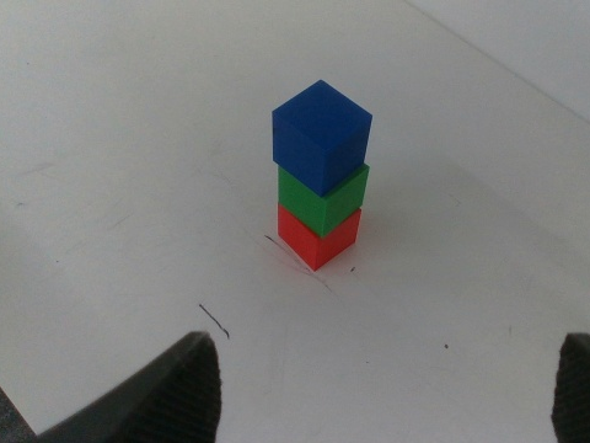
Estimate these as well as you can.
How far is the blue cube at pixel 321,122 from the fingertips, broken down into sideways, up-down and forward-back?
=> Left 1.3 in / up 0.3 in / forward 10.8 in.
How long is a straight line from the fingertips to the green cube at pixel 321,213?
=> About 12.0 in.
